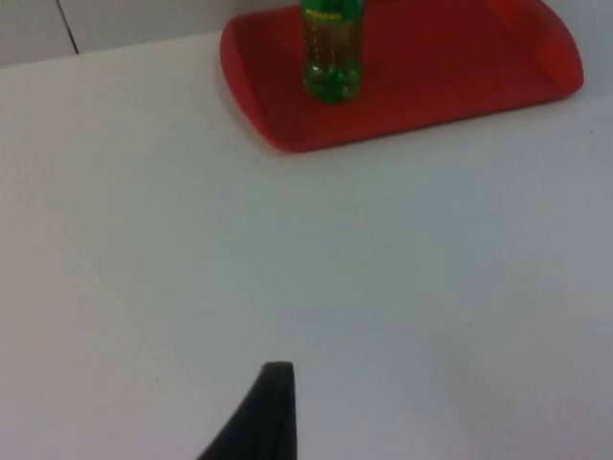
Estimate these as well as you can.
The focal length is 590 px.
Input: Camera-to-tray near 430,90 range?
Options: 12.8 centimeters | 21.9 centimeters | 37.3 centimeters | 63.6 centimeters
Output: 63.6 centimeters
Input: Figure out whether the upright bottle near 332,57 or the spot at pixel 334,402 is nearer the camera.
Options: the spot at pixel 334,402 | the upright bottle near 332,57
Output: the spot at pixel 334,402
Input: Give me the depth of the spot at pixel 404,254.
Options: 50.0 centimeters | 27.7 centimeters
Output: 50.0 centimeters
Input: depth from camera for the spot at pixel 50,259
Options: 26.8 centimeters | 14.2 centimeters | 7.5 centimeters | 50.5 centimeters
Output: 50.5 centimeters
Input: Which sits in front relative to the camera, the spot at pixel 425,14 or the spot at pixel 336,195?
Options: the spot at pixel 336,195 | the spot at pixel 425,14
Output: the spot at pixel 336,195
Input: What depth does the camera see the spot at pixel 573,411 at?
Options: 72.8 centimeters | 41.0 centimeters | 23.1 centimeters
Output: 41.0 centimeters
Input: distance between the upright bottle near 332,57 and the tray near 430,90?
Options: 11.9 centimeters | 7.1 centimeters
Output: 11.9 centimeters
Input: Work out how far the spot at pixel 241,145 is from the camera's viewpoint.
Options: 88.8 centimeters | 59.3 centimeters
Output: 59.3 centimeters
